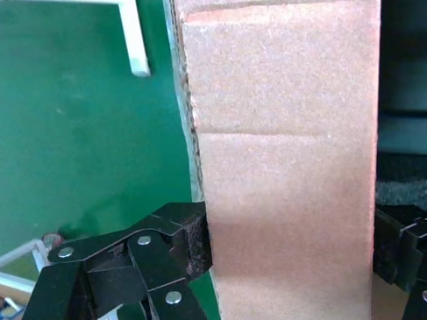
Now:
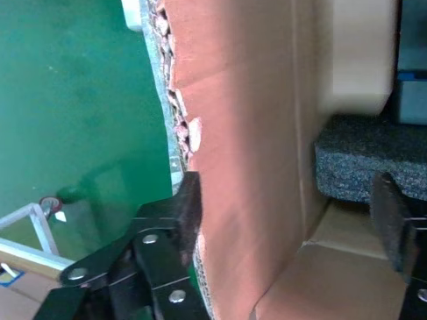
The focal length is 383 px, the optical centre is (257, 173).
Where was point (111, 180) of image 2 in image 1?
[111, 215]
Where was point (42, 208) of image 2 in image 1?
[44, 244]
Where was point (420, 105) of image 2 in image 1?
[383, 137]
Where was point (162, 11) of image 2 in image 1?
[188, 79]
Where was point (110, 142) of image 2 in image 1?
[112, 178]
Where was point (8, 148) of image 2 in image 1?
[11, 187]
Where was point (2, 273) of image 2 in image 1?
[6, 307]
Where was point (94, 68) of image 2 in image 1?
[98, 110]
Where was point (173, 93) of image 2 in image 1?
[194, 131]
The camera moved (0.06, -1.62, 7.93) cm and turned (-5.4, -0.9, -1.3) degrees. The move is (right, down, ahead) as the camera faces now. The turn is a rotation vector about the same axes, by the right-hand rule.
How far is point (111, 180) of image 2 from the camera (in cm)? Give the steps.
Same point in image 1: (111, 215)
Lens distortion: small
With the camera's turn undone = (111, 215) rotated by (5.4, 0.9, 1.3) degrees = (118, 175)
Shift in x = 118 - 111 = 7 px, too small to triangulate
Depth by eye ≈ 151.2 cm
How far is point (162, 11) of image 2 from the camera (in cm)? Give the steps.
Same point in image 1: (188, 79)
Lens distortion: small
With the camera's turn undone = (188, 79) rotated by (5.4, 0.9, 1.3) degrees = (195, 38)
Shift in x = 195 - 162 = 33 px
Pixels from centre = 195 - 257 = -62 px
Depth = (focal length × move right - pixels from centre × move ahead) / shift = (383 × 0.06 - (-62) × 7.93) / 33 = (22.98 - (-491.66)) / 33 = 514.64 / 33 = 15.6 cm
